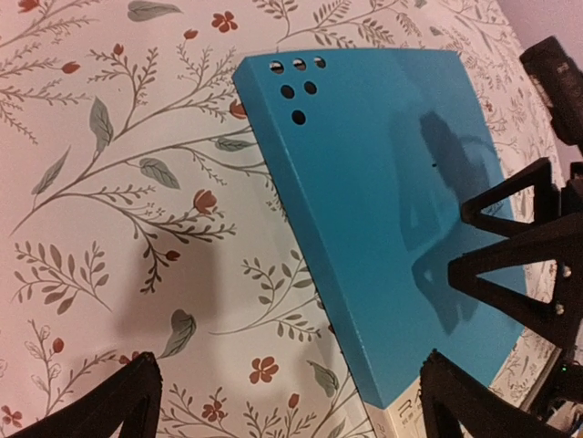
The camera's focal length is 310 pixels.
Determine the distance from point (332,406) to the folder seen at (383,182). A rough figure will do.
about 14 centimeters
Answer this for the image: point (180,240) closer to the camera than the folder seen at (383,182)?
yes
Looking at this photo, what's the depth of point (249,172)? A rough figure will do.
about 16 centimeters
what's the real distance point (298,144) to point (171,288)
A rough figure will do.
about 9 centimeters
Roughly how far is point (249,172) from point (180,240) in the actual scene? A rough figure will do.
about 5 centimeters
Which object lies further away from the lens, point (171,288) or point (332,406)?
point (332,406)
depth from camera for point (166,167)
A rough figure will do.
about 14 centimeters
